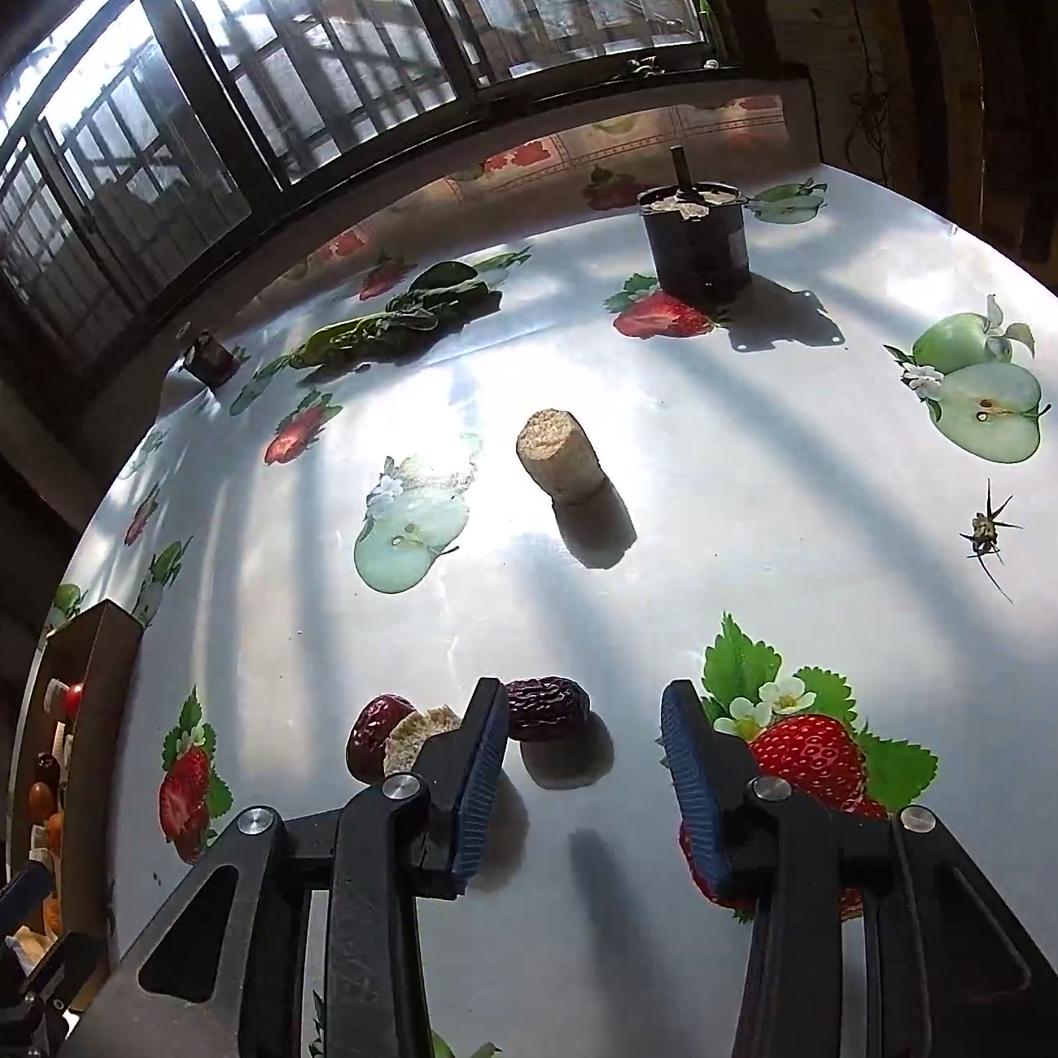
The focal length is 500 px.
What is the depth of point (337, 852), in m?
0.059
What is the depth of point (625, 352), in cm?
24.4
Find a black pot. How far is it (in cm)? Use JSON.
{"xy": [695, 237], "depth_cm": 22.3}
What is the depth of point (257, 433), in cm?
34.7
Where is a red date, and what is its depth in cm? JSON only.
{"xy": [369, 733], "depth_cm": 14.4}
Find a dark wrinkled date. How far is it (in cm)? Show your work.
Pixel: (546, 709)
Opposite edges: (547, 676), (550, 740)
Size in the image = sqrt((550 - 547)**2 + (740 - 676)**2) = 64 px
Physical size ~ 1.9 cm
Distance from the camera = focal length * physical size / size in the image = 500 * 1.9 / 64 = 14.8 cm
